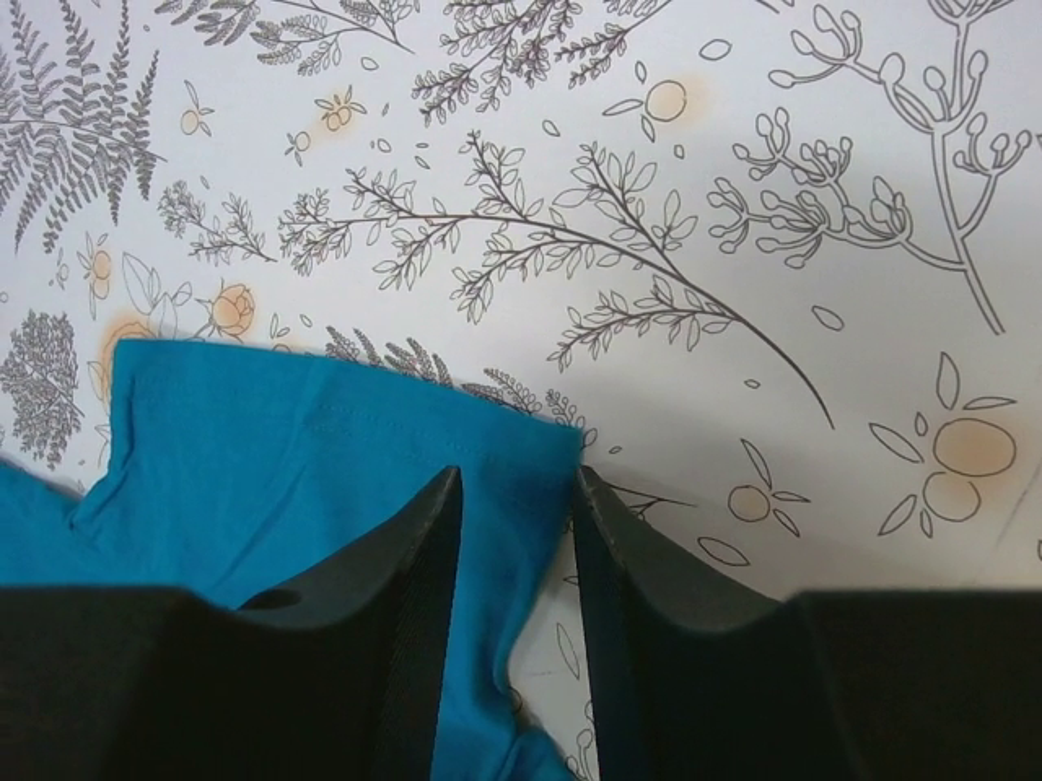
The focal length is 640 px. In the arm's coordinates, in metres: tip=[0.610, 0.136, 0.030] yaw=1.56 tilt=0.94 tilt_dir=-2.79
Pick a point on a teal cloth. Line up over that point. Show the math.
Teal cloth: pixel (258, 459)
Spot straight below the gripper: (533, 475)
Offset right in the picture ~ -0.095 m
Offset up in the picture ~ -0.001 m
Picture right, in the arm's axes = (cos(yaw), sin(yaw)) = (cos(1.56), sin(1.56)) = (0.011, 1.000)
Picture up, in the arm's axes = (-sin(yaw), cos(yaw)) = (-1.000, 0.011)
Move = offset right * picture right + offset up * picture up = -0.095 * (0.011, 1.000) + (-0.001) * (-1.000, 0.011) = (0.000, -0.095) m
Target = tip + move = (0.610, 0.136) + (0.000, -0.095) = (0.610, 0.041) m
Length of the move = sqrt(0.000**2 + (-0.095)**2) = 0.095 m
Lined up before moving (within 0.02 m)? 0.095 >= 0.02, so no
